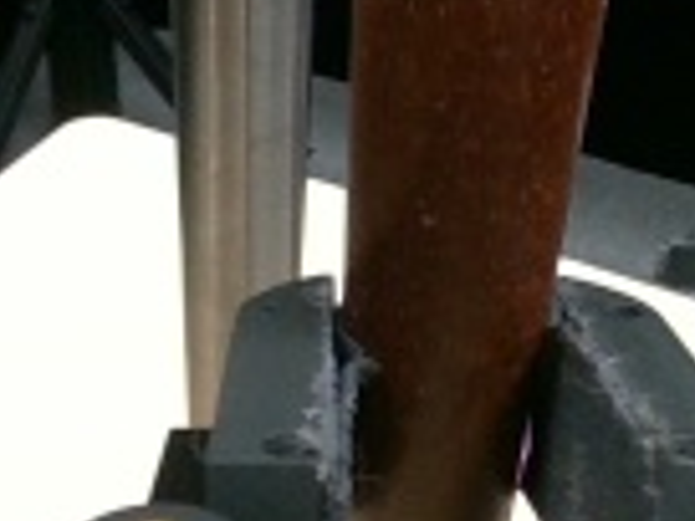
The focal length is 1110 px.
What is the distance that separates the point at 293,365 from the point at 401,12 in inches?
1.14

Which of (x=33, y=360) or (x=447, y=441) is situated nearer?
(x=447, y=441)

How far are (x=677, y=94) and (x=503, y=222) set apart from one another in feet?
4.154

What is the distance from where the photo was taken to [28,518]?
0.459 meters

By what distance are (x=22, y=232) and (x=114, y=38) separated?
1025mm

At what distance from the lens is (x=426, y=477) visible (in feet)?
0.333

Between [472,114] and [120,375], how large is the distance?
1.537 ft

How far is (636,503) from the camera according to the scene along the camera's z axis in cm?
7.8

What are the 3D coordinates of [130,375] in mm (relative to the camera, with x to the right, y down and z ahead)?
(-104, 55, 530)

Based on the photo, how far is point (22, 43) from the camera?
58.37 inches

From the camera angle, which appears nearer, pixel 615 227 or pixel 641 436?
pixel 641 436

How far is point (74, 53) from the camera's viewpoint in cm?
151.0

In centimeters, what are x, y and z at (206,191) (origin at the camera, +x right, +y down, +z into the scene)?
(-2.0, -0.9, 15.5)

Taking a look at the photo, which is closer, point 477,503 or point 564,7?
point 564,7

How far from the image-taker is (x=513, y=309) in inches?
3.59

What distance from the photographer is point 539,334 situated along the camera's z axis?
0.096 metres

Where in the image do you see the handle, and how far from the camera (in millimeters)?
(462,201), 85 millimeters

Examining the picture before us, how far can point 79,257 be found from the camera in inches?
23.55
